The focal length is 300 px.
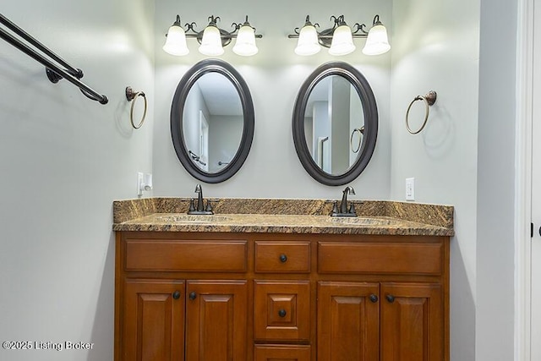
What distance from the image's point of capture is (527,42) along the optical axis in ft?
3.87

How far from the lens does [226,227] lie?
1.42 metres

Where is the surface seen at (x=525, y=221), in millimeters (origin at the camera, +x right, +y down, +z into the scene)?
(989, 157, 1174)

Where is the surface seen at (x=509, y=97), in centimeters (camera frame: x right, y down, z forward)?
(94, -33, 120)

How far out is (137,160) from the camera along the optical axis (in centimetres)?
173

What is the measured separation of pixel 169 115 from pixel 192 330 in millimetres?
1315

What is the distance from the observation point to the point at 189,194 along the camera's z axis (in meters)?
1.99

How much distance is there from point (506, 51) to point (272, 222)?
1230 mm

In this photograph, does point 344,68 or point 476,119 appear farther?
point 344,68

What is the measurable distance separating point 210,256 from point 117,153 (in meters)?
0.67

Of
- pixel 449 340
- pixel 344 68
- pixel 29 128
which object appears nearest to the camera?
pixel 29 128

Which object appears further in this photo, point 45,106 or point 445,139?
point 445,139

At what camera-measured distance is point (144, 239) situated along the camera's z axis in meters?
1.44

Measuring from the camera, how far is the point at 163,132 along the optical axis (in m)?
2.01

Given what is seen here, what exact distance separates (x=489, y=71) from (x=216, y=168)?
1493 millimetres

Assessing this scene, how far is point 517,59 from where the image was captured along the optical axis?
1191 mm

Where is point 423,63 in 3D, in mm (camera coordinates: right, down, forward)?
(806, -613, 1590)

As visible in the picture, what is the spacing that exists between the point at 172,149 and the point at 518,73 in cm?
183

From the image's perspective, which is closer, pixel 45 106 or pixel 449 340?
pixel 45 106

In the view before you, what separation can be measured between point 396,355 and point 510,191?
2.86 feet

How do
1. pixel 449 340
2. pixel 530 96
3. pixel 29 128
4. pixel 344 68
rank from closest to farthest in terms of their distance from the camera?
pixel 29 128, pixel 530 96, pixel 449 340, pixel 344 68

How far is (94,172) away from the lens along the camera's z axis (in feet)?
4.09

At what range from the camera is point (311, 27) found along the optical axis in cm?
187
